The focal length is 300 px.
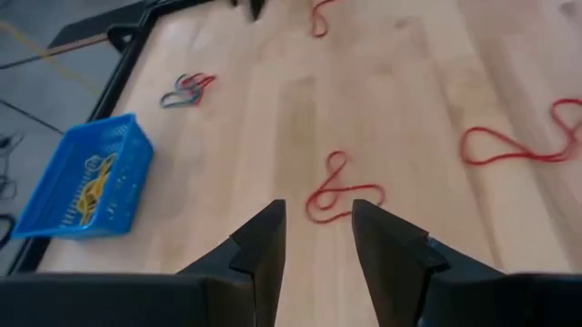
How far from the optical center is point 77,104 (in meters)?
2.261

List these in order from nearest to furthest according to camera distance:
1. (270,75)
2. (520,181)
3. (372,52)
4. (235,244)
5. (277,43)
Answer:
(235,244) → (520,181) → (372,52) → (270,75) → (277,43)

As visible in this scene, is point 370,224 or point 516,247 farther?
point 516,247

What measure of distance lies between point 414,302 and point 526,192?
0.241m

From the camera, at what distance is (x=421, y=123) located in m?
0.303

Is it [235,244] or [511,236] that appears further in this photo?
[511,236]

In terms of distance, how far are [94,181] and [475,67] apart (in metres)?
0.484

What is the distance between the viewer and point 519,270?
213 mm

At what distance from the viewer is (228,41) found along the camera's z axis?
19.37 inches

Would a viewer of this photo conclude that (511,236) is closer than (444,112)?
Yes

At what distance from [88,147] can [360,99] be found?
370 mm

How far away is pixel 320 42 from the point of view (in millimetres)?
419

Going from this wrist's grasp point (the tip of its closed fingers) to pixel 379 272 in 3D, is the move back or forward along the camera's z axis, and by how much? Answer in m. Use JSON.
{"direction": "back", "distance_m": 0.028}

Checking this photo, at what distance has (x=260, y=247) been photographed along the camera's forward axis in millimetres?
69

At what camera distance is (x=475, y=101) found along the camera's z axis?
297 millimetres

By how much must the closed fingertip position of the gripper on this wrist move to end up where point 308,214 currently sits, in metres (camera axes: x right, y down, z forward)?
(0.005, 0.028, 0.177)

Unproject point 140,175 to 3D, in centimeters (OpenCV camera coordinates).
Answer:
(-19.2, 1.2, 36.8)

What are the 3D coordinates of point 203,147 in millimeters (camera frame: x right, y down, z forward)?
(-116, -24, 379)

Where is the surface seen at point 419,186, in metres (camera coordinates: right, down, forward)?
(0.115, 0.018, 0.268)

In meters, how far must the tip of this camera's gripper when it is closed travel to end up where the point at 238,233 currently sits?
0.041

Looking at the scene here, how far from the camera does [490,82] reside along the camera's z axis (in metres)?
0.303

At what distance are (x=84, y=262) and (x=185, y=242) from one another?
0.135 meters

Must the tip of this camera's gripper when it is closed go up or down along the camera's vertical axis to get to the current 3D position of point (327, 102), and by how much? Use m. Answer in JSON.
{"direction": "up", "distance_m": 0.097}

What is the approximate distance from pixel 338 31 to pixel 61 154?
0.406 meters

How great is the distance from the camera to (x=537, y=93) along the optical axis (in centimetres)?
28.2

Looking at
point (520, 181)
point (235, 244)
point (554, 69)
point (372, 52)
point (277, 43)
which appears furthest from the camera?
point (277, 43)

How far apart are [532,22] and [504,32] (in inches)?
1.16
